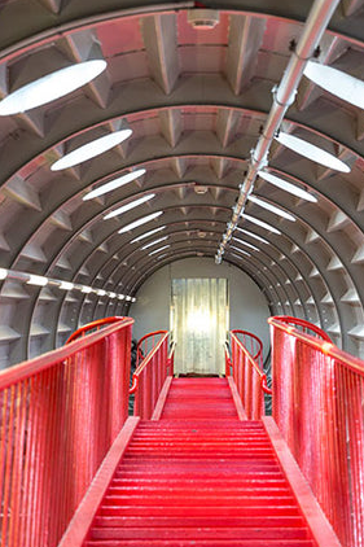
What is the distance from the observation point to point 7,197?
10.5 m

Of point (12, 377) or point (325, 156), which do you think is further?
point (325, 156)

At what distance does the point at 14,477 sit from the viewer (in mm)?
3092

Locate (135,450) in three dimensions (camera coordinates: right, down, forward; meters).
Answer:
(-0.46, 1.75, 6.95)

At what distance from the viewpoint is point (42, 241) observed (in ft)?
44.6

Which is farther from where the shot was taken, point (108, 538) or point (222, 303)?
point (222, 303)

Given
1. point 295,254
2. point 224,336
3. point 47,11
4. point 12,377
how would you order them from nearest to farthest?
point 12,377
point 47,11
point 295,254
point 224,336

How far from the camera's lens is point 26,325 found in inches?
547

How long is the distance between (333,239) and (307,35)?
824cm

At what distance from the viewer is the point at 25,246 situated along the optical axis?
11879 mm

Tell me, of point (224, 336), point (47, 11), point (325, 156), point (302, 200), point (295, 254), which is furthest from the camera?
point (224, 336)

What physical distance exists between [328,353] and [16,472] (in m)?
2.12

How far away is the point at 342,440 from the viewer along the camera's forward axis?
4.08 m

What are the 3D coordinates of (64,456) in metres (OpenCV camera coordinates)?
(-0.70, 1.09, 4.20)

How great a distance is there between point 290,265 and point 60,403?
16387 mm

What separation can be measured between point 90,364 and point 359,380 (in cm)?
216

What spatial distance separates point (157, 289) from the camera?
26966mm

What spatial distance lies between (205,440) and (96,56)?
398 cm

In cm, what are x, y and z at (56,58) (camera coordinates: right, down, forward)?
(-123, -209, 738)

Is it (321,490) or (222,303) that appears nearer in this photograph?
(321,490)

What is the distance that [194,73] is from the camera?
8.51 m

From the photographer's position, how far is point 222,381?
60.1 ft

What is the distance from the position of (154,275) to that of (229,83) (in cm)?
1875
